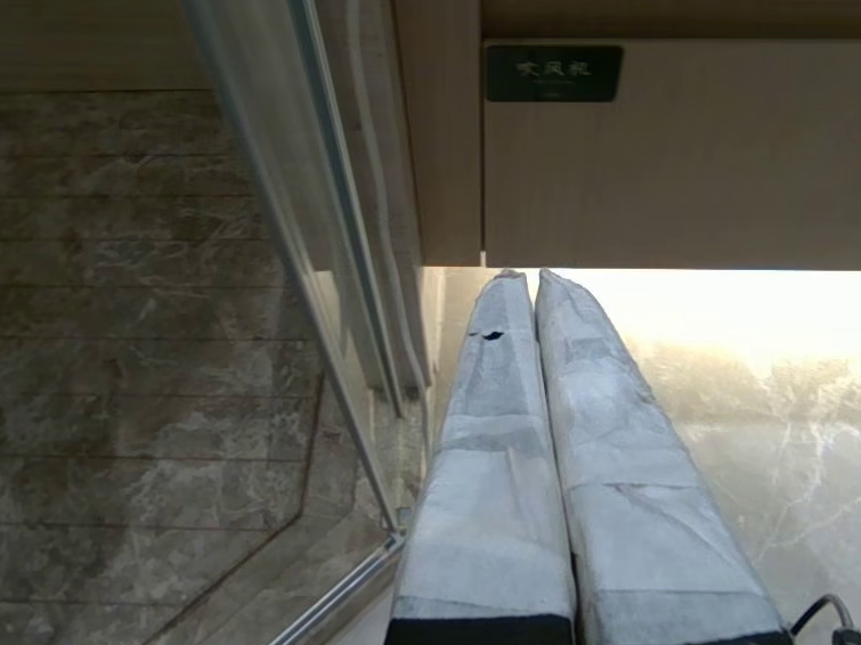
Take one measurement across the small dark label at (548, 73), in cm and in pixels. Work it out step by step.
Real size: about 9.2 cm
Edge pixels: (485, 73), (618, 73)
Size in the image = 618 - 485 = 133 px
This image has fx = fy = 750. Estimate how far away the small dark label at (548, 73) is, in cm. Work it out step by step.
Depth = focal length * real size / size in the image = 750 * 9.2 / 133 = 51.9 cm
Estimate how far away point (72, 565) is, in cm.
71.8
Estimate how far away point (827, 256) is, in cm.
67.5
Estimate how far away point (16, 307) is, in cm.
88.4
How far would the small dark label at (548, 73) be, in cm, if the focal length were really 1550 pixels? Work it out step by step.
Depth = focal length * real size / size in the image = 1550 * 9.2 / 133 = 107.2 cm
